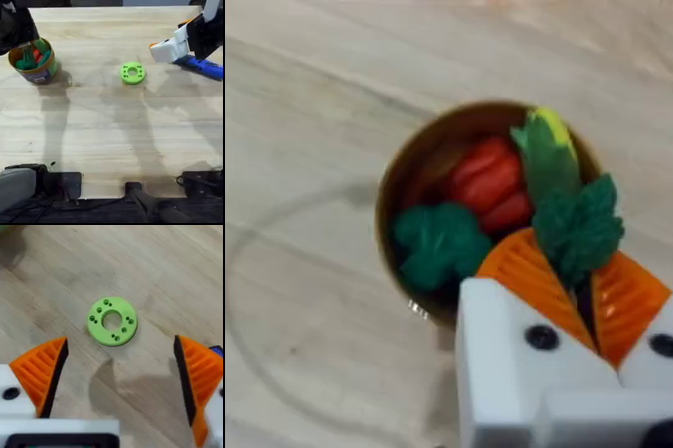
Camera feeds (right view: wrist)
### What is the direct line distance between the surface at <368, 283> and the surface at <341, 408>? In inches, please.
3.9 in

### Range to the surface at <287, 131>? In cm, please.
36.0 cm

